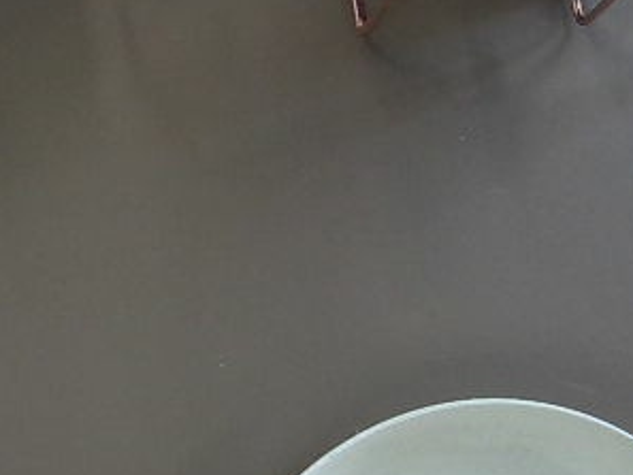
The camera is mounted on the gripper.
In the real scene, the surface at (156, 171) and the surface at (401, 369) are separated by 9.1 cm, point to point.
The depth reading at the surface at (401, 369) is 28.9 cm.
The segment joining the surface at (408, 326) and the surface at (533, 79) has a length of 9.4 cm.
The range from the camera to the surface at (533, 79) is 32.1 cm.
